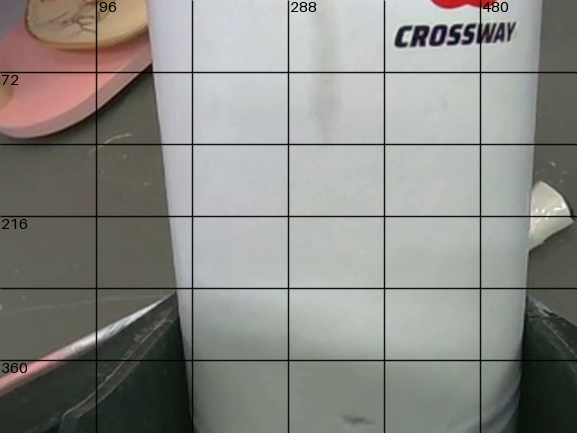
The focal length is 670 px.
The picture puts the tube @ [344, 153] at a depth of 8.7 cm.
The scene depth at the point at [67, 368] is 10.4 cm.
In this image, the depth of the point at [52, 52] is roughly 63.6 cm.
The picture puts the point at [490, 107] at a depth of 9.0 cm.
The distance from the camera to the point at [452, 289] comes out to 9.4 cm.
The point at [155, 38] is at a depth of 9.9 cm.
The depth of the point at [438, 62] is 8.5 cm.
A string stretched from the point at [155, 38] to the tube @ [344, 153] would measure 3.4 cm.
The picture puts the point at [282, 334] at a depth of 9.5 cm.
